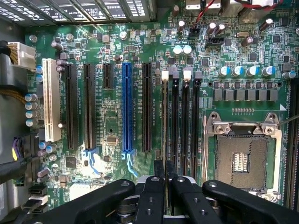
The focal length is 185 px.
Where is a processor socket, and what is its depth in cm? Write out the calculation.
Location: (242, 161)
Endpoints: (202, 152), (281, 154)
Span in pixels = √((281 − 202)² + (154 − 152)²) = 79 px
Physical span ≈ 7.8 cm
Distance = focal length × physical span ÷ span in pixels = 185 × 7.8 ÷ 79 = 18.3 cm
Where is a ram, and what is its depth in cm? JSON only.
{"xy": [164, 117], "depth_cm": 18.4}
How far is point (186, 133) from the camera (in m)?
0.186
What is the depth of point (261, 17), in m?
0.159
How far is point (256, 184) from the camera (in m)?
0.185
